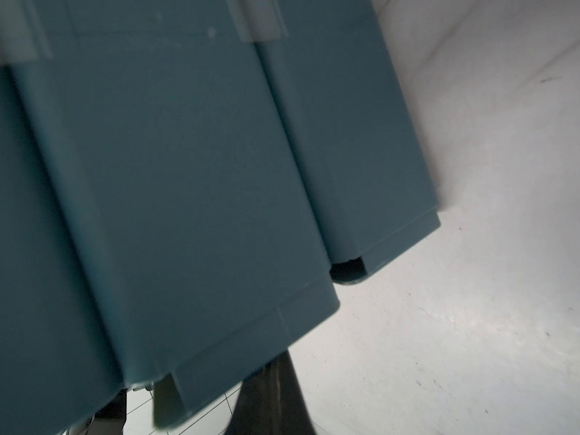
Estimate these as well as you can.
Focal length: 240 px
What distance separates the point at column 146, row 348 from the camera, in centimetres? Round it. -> Depth: 6cm.
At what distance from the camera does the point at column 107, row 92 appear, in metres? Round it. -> Its depth is about 0.06m.
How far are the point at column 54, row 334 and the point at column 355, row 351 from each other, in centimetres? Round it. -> Roughly 24cm.
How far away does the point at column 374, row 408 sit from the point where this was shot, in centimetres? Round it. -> Looks like 25cm.
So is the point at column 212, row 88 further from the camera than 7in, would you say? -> Nope
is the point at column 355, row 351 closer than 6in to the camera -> Nope
